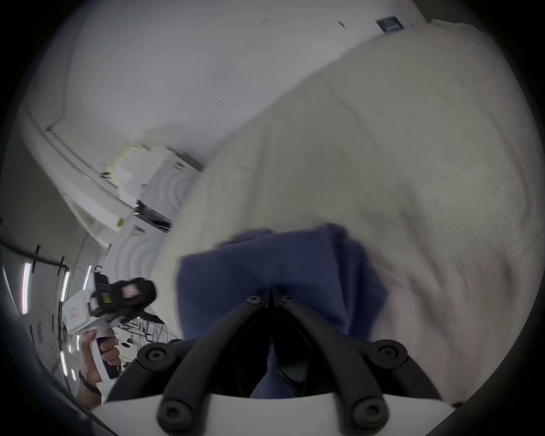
- the surface at (414, 218) depth value: 0.091 metres
- camera proximity the surface at (348, 234) vs the surface at (276, 152): the surface at (348, 234)
- the surface at (275, 98) distance from lens: 0.887 metres
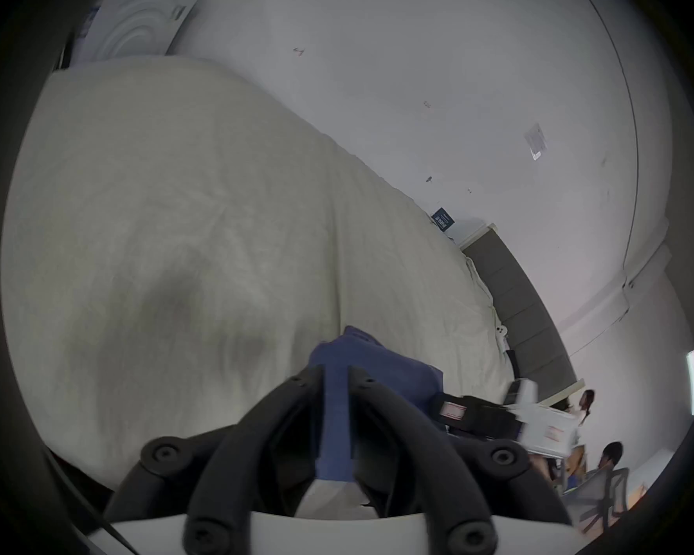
- the surface at (274, 349) depth value: 0.195 metres
- camera proximity the surface at (429, 128) vs the surface at (203, 120): the surface at (203, 120)
- the surface at (179, 244) distance from lens: 0.174 metres
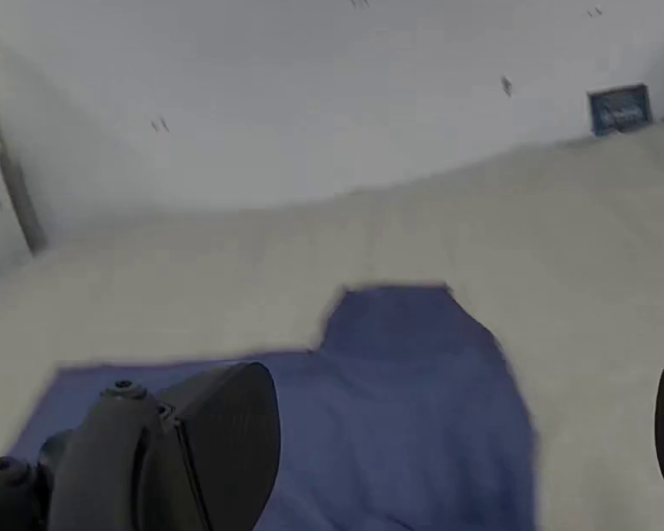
- the surface at (533, 51) depth value: 1.087 metres
- camera proximity the surface at (543, 233) vs the surface at (629, 354): the surface at (629, 354)
- the surface at (405, 404) distance from lens: 0.519 metres
